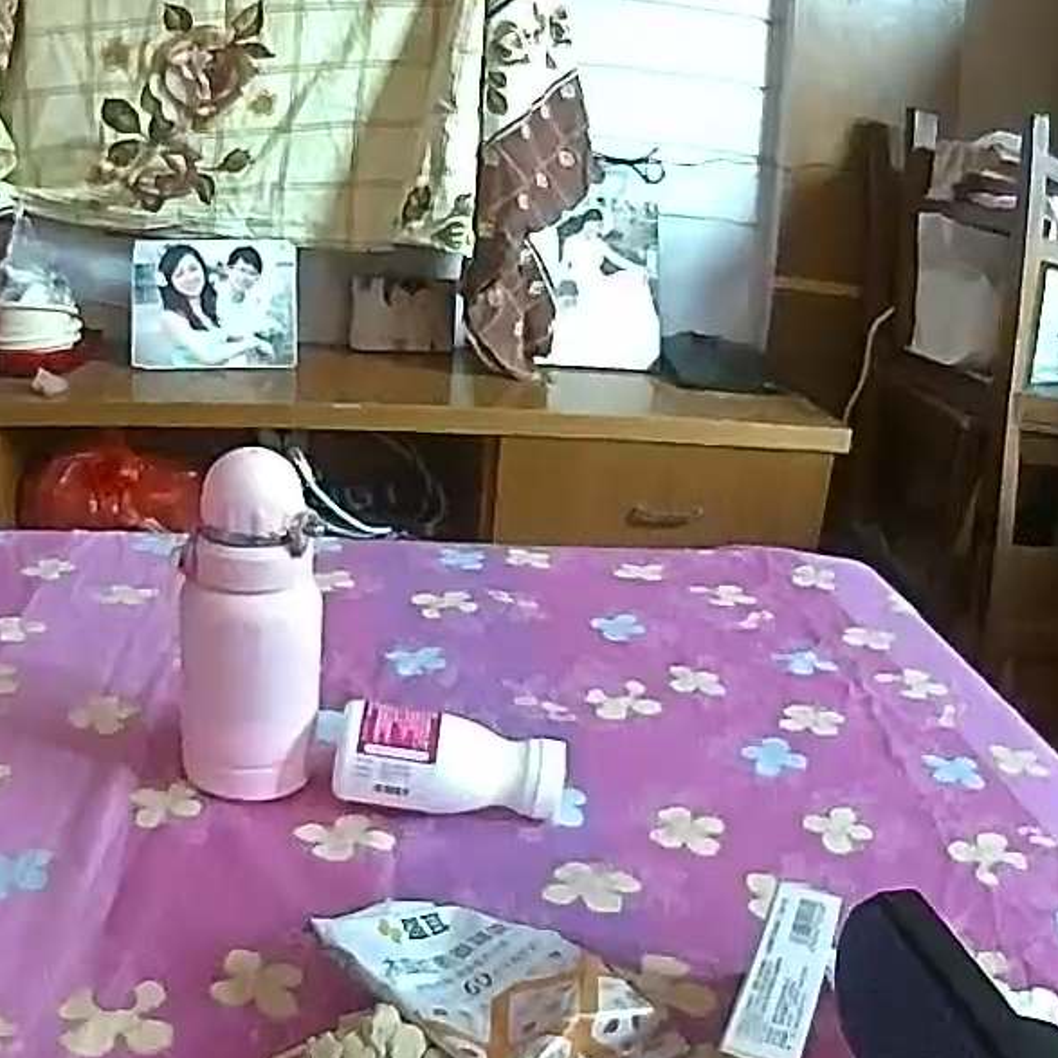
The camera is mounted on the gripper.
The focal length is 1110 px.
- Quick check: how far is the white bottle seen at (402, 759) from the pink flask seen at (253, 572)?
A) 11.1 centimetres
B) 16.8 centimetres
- A)
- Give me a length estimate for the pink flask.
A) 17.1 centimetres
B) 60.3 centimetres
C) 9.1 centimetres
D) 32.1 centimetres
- A)
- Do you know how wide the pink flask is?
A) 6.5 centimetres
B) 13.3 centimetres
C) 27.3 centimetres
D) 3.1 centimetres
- A)
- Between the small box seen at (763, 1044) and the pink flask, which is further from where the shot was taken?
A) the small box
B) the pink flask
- B)
